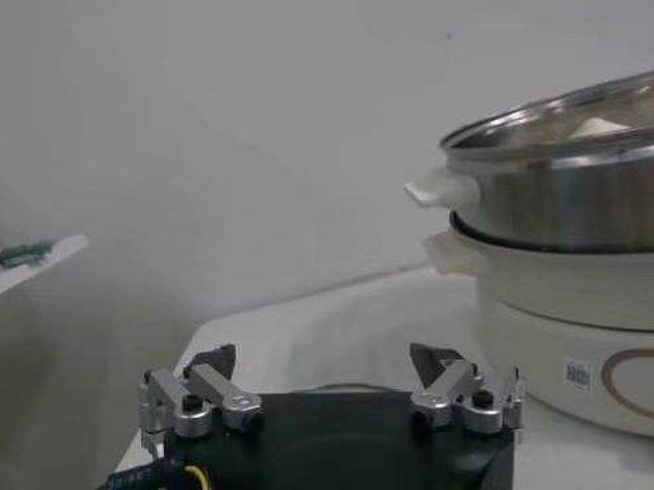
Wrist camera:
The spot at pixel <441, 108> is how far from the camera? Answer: 66.2 centimeters.
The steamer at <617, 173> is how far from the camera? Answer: 26.4 centimeters.
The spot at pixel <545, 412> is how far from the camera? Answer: 35.8 centimeters.
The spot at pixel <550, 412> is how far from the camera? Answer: 35.7 centimeters.
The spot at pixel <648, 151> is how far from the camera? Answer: 25.3 centimeters.
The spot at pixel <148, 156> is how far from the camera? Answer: 69.2 centimeters.
